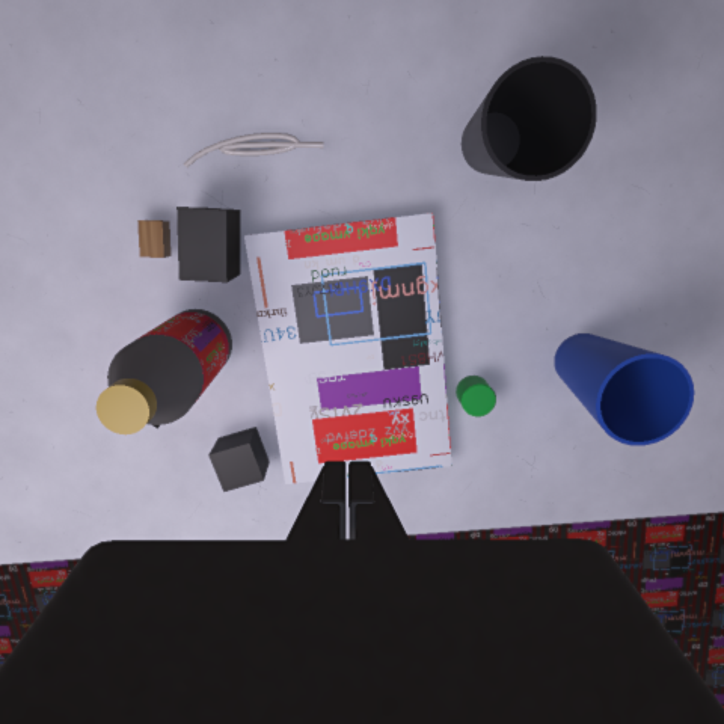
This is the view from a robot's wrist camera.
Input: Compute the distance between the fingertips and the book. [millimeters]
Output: About 286 millimetres.
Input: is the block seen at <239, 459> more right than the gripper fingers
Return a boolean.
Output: false
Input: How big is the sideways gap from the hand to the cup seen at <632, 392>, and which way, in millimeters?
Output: Just about 222 millimetres right.
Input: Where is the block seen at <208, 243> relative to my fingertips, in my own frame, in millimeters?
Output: Go 100 millimetres left, 53 millimetres up and 251 millimetres forward.
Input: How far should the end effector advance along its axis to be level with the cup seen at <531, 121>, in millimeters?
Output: 274 millimetres more.
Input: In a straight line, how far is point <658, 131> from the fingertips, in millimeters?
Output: 410 millimetres from the fingertips.
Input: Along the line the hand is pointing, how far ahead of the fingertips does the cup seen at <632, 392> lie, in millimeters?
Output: Estimated 249 millimetres.
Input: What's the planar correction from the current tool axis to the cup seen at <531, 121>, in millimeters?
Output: Go 133 millimetres right and 137 millimetres up.
